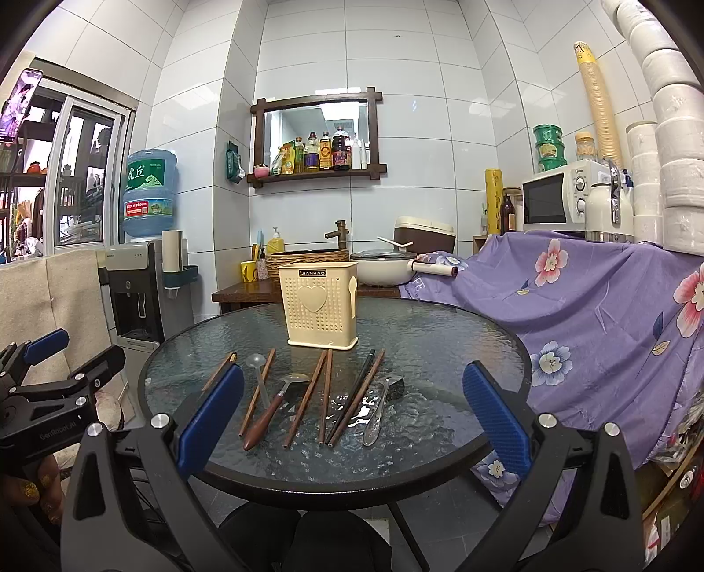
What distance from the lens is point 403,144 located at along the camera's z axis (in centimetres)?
136.9

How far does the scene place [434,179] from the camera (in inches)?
54.91

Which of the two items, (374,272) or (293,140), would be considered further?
(293,140)

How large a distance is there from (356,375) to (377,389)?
5.4 cm

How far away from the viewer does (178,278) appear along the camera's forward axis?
93.1 cm

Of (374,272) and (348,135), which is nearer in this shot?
(374,272)

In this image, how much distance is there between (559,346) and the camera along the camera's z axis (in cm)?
53.3

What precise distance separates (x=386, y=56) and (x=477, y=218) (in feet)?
3.89

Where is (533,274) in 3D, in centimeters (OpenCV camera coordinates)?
(63.6, -3.6, 79.2)

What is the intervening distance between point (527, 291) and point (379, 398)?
27.85 inches

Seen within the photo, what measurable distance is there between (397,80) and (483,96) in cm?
56.5

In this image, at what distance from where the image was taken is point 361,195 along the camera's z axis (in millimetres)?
1433

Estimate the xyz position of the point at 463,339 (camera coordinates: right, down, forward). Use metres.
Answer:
(0.226, 0.112, 0.508)

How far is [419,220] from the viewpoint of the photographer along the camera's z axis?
4.118 ft

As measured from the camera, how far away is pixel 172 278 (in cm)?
91.1

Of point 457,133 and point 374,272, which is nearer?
point 374,272

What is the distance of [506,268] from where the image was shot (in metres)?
0.96

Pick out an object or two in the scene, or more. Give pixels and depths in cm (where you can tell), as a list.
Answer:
- white microwave (556,200): 76.2 cm
- purple floral cloth (594,299)
